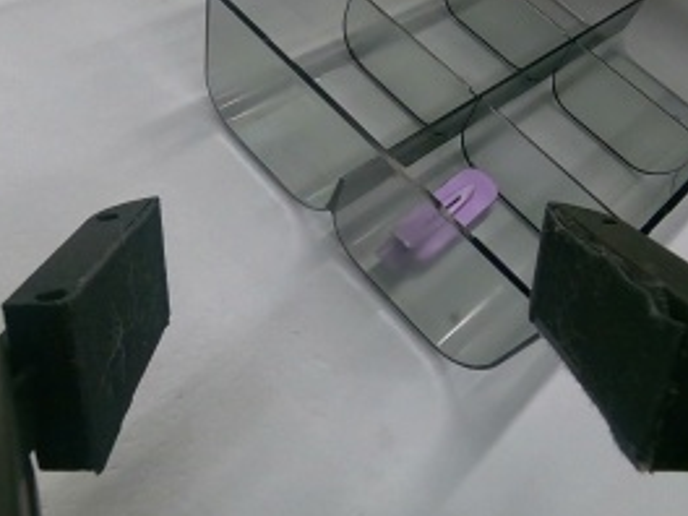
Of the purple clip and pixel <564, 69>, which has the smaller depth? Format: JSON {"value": "purple clip"}
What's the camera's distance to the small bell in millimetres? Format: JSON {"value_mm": null}
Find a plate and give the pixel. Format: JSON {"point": null}
